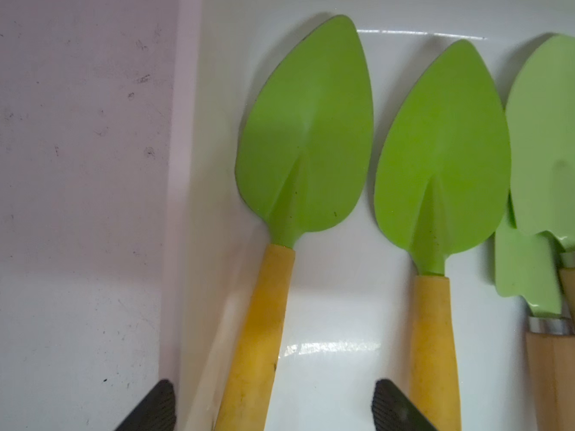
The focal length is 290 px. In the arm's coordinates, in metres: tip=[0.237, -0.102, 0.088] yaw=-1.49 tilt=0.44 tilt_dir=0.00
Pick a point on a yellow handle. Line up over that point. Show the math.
Yellow handle: pixel (244, 406)
Going straight down, the gripper lands at: (269, 343)
Offset right in the picture ~ -0.012 m
Offset up in the picture ~ -0.026 m
Picture right, in the arm's axes = (cos(yaw), sin(yaw)) = (cos(-1.49), sin(-1.49)) = (0.081, -0.997)
Picture up, in the arm's axes = (-sin(yaw), cos(yaw)) = (0.997, 0.081)
Move = offset right * picture right + offset up * picture up = -0.012 * (0.081, -0.997) + (-0.026) * (0.997, 0.081) = (-0.027, 0.010) m
Target = tip + move = (0.237, -0.102) + (-0.027, 0.010) = (0.210, -0.092) m
Length of the move = sqrt((-0.027)**2 + 0.010**2) = 0.029 m
Lined up already (within 0.02 m)? 0.029 >= 0.02, so no
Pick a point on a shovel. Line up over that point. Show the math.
Shovel: pixel (304, 150)
Going straight down, the gripper lands at: (269, 343)
Offset right in the picture ~ 0.019 m
Offset up in the picture ~ 0.091 m
Picture right, in the arm's axes = (cos(yaw), sin(yaw)) = (cos(-1.49), sin(-1.49)) = (0.081, -0.997)
Picture up, in the arm's axes = (-sin(yaw), cos(yaw)) = (0.997, 0.081)
Move = offset right * picture right + offset up * picture up = 0.019 * (0.081, -0.997) + 0.091 * (0.997, 0.081) = (0.092, -0.012) m
Target = tip + move = (0.237, -0.102) + (0.092, -0.012) = (0.329, -0.114) m
Length of the move = sqrt(0.092**2 + (-0.012)**2) = 0.093 m
Lined up already (within 0.02 m)? 0.093 >= 0.02, so no
